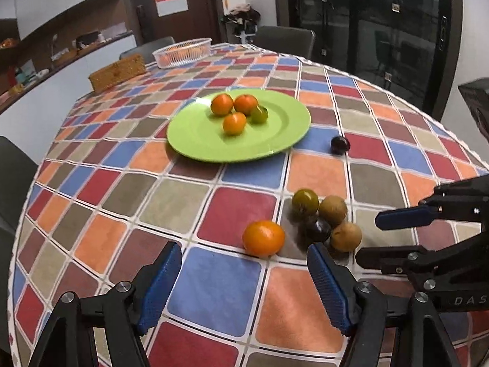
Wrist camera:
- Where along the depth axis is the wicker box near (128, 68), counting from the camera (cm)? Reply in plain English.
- Around 69.9 cm.
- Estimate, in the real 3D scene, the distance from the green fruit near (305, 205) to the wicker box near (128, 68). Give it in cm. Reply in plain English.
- Looks like 92.1 cm.
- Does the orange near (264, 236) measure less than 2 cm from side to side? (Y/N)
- N
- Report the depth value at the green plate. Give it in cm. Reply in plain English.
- Roughly 31.3 cm.
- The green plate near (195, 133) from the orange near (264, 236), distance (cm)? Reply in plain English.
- roughly 21.3 cm
